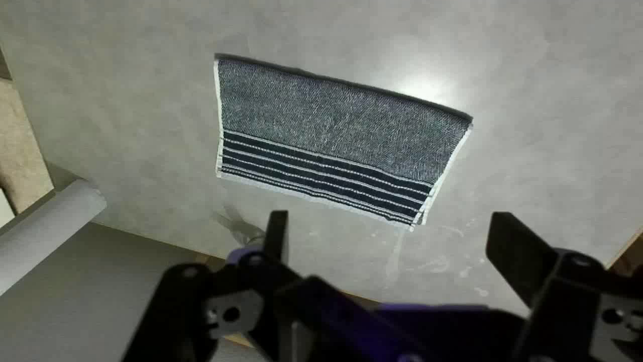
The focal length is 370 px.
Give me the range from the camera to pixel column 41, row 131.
81.5 cm.
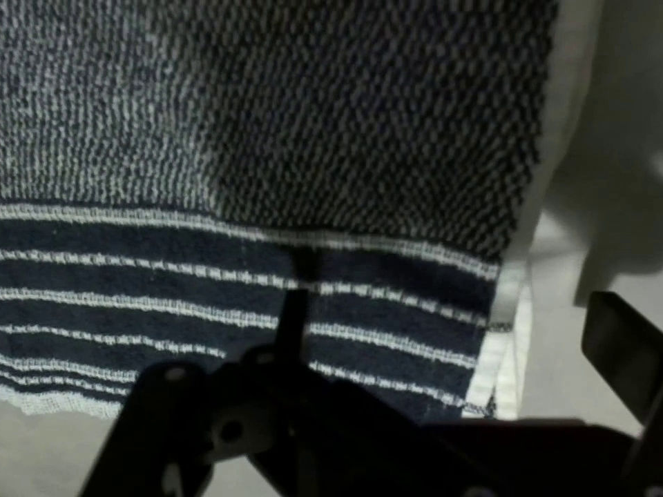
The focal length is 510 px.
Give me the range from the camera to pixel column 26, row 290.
21.2 cm.
